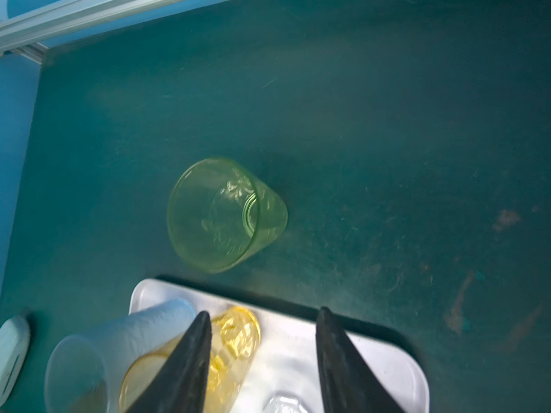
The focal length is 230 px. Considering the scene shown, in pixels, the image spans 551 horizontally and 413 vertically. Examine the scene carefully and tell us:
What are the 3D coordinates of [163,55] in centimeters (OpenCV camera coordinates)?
(-19.7, -24.8, 37.7)

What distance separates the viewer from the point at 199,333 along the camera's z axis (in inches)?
3.13

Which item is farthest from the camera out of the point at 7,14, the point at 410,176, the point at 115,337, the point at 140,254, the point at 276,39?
the point at 7,14

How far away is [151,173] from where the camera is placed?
1.213ft

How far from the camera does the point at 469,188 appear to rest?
9.91 inches

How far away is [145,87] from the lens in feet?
1.261

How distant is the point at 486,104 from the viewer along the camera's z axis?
0.820 feet

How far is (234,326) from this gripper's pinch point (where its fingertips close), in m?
0.195

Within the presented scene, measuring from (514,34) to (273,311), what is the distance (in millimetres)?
381

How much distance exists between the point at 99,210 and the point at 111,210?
3.2 cm

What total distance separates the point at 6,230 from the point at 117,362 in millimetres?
519

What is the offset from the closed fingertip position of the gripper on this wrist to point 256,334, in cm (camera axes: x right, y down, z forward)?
(-1.6, 10.2, 19.9)

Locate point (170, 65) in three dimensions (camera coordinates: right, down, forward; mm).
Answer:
(-180, -227, 371)

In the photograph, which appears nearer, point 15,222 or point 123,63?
point 123,63

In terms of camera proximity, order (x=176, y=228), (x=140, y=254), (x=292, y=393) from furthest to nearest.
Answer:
(x=140, y=254) > (x=292, y=393) > (x=176, y=228)

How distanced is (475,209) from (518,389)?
15.1cm

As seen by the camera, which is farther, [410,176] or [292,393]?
[292,393]

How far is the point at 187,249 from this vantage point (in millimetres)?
184

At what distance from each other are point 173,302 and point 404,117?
14.27 inches

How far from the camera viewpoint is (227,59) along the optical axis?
0.340 m

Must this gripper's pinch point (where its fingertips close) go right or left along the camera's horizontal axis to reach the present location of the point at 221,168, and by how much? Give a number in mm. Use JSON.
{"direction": "left", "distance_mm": 36}

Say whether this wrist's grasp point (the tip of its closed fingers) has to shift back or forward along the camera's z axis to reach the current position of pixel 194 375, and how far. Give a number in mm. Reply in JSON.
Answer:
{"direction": "back", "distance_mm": 22}

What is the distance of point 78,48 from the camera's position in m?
0.447

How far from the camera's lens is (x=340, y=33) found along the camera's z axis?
0.294m

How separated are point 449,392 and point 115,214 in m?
0.490

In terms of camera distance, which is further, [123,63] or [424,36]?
[123,63]

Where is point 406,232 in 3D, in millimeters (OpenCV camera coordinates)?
(139, 25, 265)
